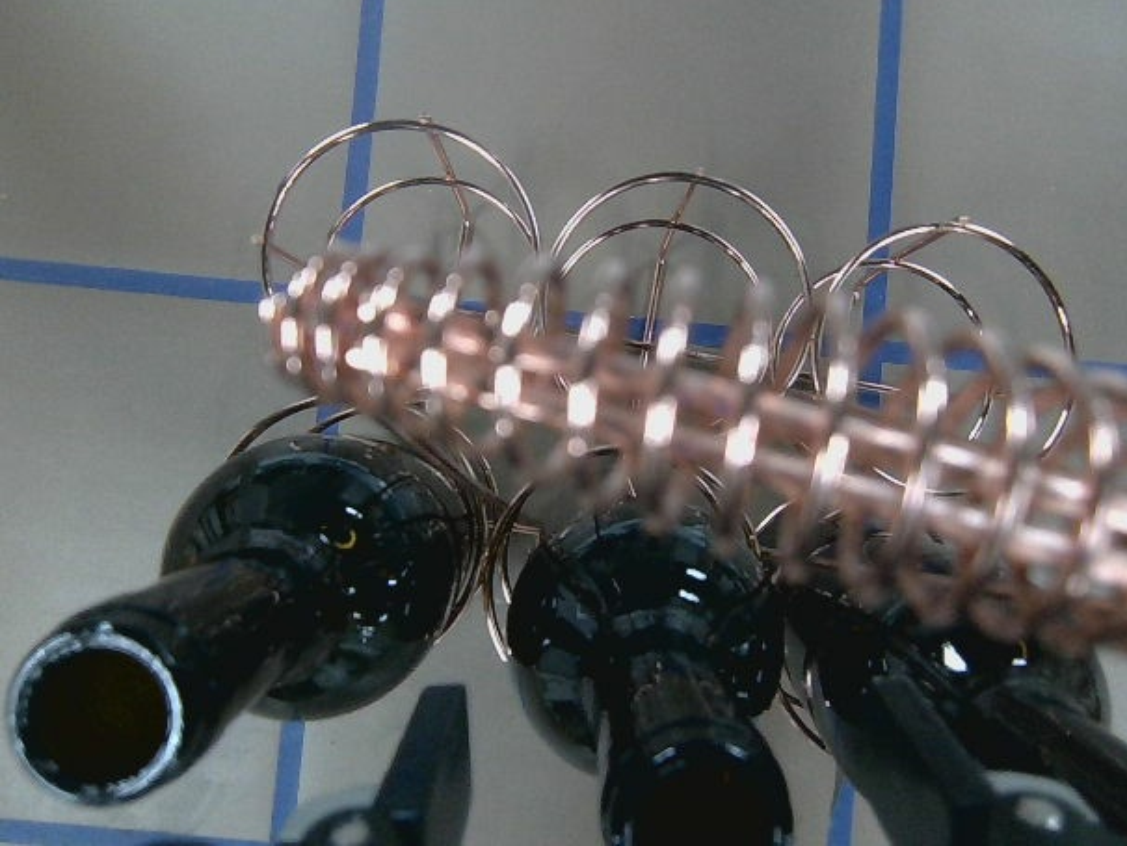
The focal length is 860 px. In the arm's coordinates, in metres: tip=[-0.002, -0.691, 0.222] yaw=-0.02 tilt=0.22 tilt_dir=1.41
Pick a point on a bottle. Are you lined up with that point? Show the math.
Bottle: at (642, 633)
Where the gripper would land: (664, 717)
Offset right in the picture ≈ -0.002 m
Offset up in the picture ≈ 0.012 m
Picture right, in the arm's axes = (cos(yaw), sin(yaw)) = (cos(-0.02), sin(-0.02)) = (1.000, -0.020)
Picture up, in the arm's axes = (-sin(yaw), cos(yaw)) = (0.020, 1.000)
Move = offset right × picture right + offset up × picture up = -0.002 × (1.000, -0.020) + 0.012 × (0.020, 1.000) = (-0.002, 0.012) m
Target = tip + move = (-0.002, -0.691) + (-0.002, 0.012) = (-0.004, -0.679) m
Distance to move = √((-0.002)² + 0.012²) = 0.012 m
Lined up (within 0.02 m)? 0.012 < 0.02, so yes
